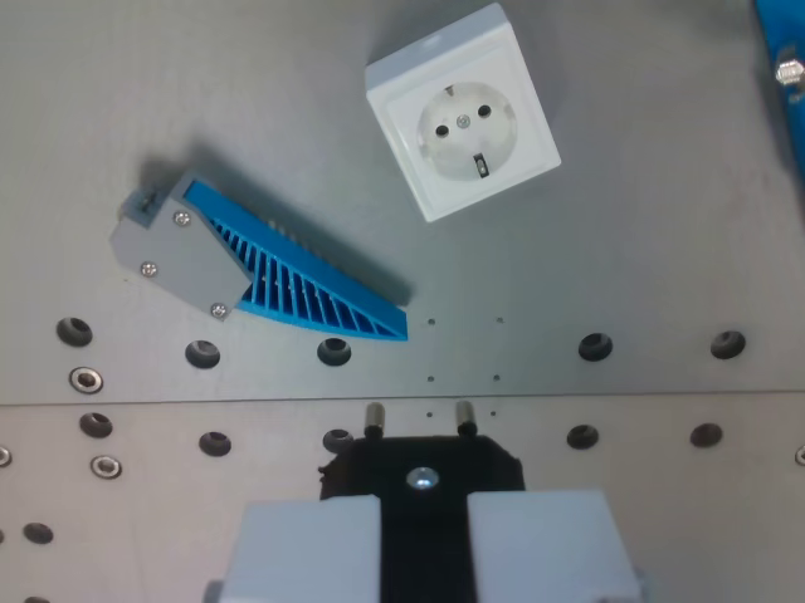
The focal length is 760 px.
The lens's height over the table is 35 centimetres.
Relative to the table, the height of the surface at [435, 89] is 5 centimetres.
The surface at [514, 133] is 5 centimetres above the table.
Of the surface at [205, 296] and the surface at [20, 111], the surface at [205, 296] is higher.
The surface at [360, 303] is 3 centimetres above the table.
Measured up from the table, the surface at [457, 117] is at 3 centimetres.
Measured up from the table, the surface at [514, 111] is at 5 centimetres.
